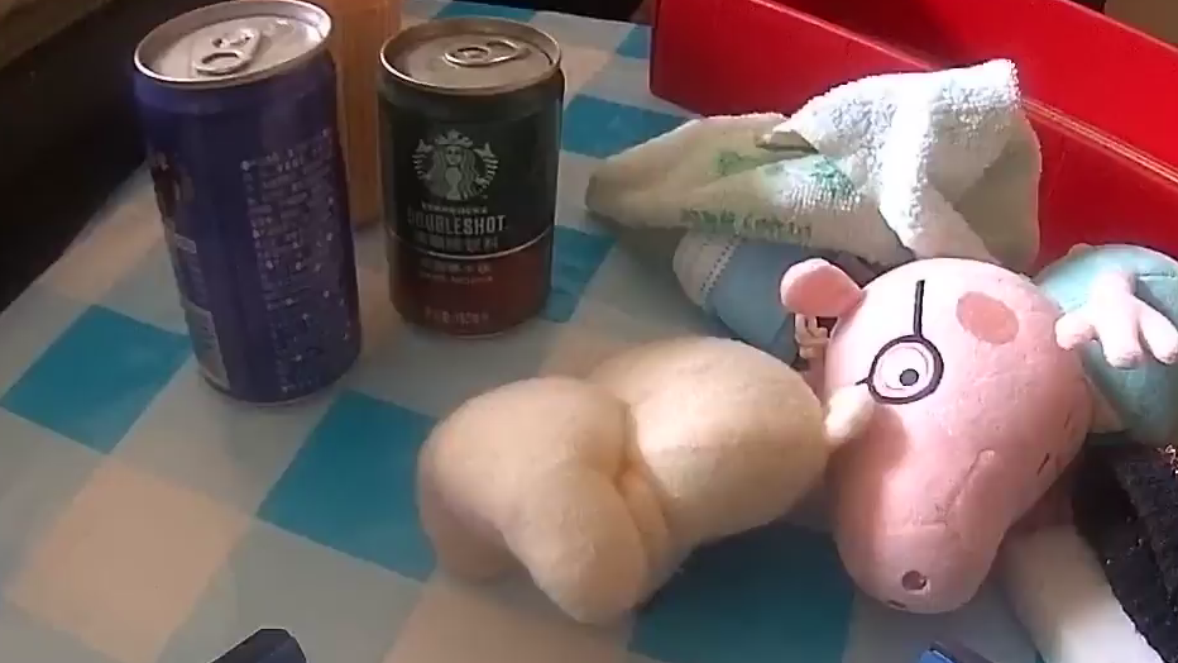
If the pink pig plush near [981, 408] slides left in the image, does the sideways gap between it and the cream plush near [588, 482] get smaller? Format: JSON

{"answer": "yes"}

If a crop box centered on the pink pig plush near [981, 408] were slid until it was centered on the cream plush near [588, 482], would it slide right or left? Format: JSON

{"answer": "left"}

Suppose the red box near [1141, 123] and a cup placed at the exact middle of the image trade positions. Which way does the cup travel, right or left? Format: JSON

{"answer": "right"}

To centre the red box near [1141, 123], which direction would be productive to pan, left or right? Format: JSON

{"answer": "right"}

